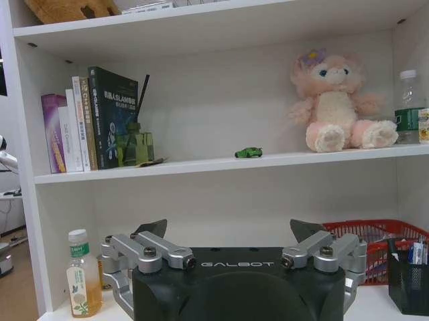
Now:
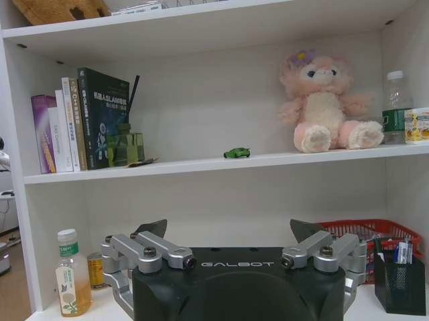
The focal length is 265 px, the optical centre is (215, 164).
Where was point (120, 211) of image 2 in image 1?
[129, 211]
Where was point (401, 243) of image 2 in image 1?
[415, 244]
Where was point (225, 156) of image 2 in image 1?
[236, 156]
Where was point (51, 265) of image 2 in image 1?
[62, 266]
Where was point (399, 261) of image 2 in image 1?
[414, 262]
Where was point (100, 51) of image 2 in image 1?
[110, 50]
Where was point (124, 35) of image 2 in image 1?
[135, 33]
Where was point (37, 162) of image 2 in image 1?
[47, 162]
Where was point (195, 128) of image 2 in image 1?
[204, 128]
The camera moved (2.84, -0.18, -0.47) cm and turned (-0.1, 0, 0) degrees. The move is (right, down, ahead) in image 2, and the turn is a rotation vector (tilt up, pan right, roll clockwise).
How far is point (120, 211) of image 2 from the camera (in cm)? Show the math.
Same point in image 1: (129, 211)
Lens distortion: small
Corrected for the turn = (129, 211) rotated by (0.1, 0, 0) degrees = (129, 211)
Disparity in x = 129 − 120 = 9 px, too small to triangulate
Depth ≈ 87.7 cm
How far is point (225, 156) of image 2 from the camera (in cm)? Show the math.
Same point in image 1: (236, 156)
Lens distortion: small
Corrected for the turn = (236, 156) rotated by (0.1, 0, 0) degrees = (236, 156)
Disparity in x = 236 − 225 = 11 px
Pixels from centre = 236 − 215 = 21 px
Depth = (focal length × move right − pixels from centre × move ahead) / disparity = (265 × 2.84 − 21 × (-0.47)) / 11 = (752.6 − (-9.87)) / 11 = 762.47 / 11 = 69.3 cm
